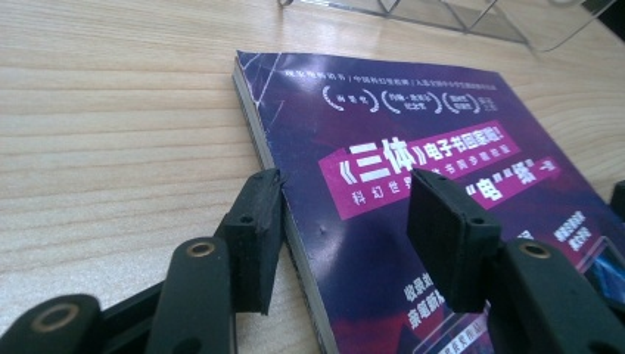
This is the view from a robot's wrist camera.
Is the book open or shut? Shut, lying flat
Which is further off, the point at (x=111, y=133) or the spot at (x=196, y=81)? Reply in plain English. I think the spot at (x=196, y=81).
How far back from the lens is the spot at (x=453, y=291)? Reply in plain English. It's about 72 mm away.
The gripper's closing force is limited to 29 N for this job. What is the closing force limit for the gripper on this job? The closing force is limited to 29 N.
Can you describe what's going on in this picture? A dark purple book with Chinese writing on its cover lies on a light wood-grain surface. Two black gripper fingers reach in from the bottom, one on either side of the book's left edge. Something clear and see-through stands at the top of the view.
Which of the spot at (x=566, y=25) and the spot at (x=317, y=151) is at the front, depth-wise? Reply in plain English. Should be the spot at (x=317, y=151).
